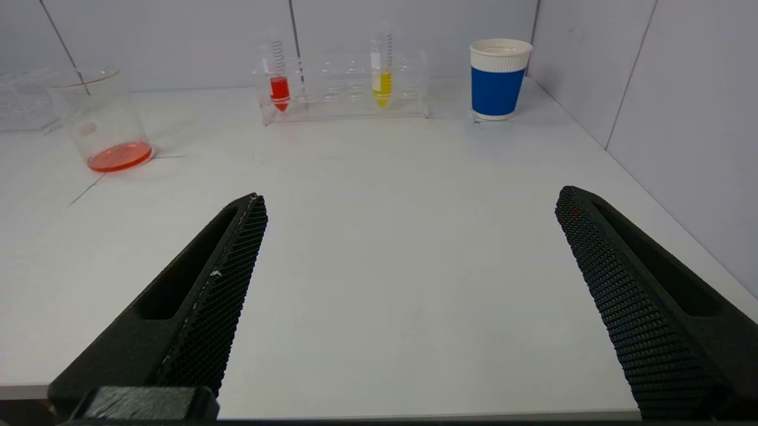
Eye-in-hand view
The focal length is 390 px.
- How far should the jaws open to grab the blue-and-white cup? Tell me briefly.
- Roughly 6.4 centimetres.
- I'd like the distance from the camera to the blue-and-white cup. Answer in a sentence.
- Its depth is about 47.0 centimetres.
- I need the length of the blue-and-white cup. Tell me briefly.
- Looks like 11.0 centimetres.
